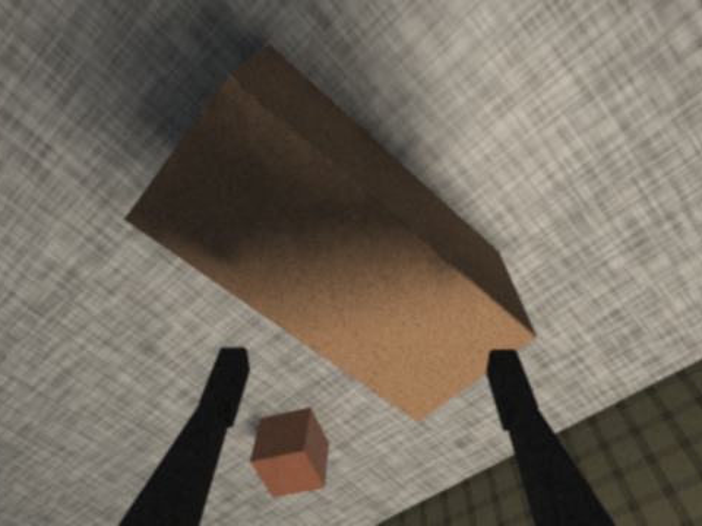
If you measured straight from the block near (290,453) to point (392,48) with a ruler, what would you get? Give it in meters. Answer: 0.245
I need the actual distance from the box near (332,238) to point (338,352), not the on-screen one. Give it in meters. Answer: 0.057
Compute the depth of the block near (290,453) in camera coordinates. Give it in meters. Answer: 0.320
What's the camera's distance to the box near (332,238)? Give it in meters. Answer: 0.196
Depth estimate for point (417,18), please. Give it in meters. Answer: 0.226
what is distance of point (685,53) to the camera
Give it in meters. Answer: 0.229
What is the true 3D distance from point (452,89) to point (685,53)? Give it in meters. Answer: 0.106
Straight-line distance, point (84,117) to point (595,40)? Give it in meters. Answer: 0.250
